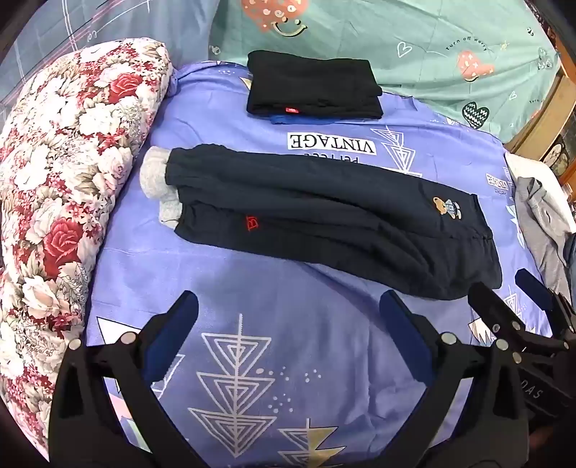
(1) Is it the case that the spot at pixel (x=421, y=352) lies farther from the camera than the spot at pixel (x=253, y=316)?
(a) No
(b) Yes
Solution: (a) No
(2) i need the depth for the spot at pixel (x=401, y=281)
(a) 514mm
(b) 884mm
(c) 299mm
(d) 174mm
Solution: (c) 299mm
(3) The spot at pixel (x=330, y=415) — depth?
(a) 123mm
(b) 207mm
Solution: (b) 207mm
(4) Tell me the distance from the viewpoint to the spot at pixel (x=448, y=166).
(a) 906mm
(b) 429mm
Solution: (b) 429mm
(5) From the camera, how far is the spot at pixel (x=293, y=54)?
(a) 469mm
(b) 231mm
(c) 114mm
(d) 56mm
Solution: (a) 469mm
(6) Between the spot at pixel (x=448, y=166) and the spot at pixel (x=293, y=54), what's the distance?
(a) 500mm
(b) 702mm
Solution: (a) 500mm
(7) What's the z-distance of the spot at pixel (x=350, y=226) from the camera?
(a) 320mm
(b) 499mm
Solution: (a) 320mm
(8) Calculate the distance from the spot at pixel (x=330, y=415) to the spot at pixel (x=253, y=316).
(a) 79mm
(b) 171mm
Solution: (b) 171mm
